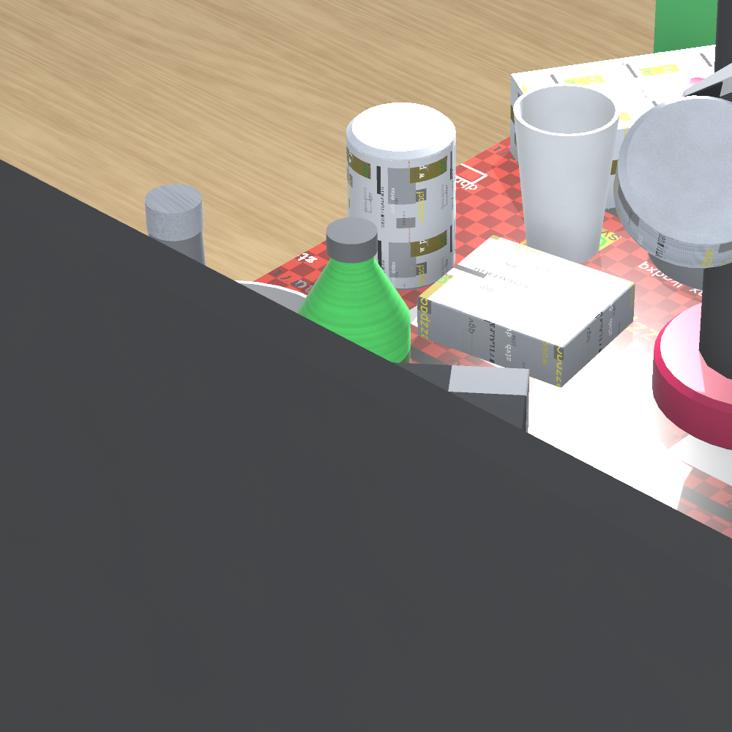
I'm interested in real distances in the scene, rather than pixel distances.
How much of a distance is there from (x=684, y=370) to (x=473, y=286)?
0.553 feet

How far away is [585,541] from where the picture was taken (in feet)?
3.18

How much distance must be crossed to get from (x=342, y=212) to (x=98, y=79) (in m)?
0.47

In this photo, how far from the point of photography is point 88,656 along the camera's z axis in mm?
1228

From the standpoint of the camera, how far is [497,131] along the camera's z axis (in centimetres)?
380.5

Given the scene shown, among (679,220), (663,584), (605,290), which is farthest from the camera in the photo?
(605,290)

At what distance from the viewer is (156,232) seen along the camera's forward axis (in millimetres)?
1555

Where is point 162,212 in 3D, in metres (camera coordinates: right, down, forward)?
(-0.106, -0.080, 1.546)

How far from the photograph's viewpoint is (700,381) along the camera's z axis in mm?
1878

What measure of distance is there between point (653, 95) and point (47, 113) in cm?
185.2

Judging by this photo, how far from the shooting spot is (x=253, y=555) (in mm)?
1110

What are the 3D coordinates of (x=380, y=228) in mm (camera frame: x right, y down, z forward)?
(10, -93, 2006)

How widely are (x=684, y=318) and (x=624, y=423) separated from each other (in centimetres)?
8.8

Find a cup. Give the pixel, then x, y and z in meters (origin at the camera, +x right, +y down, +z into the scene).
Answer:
(565, 166), at (0.135, -0.135, 2.004)

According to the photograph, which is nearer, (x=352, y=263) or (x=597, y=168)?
(x=352, y=263)

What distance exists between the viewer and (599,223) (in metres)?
2.05

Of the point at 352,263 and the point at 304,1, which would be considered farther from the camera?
the point at 304,1

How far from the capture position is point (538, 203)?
203.3cm
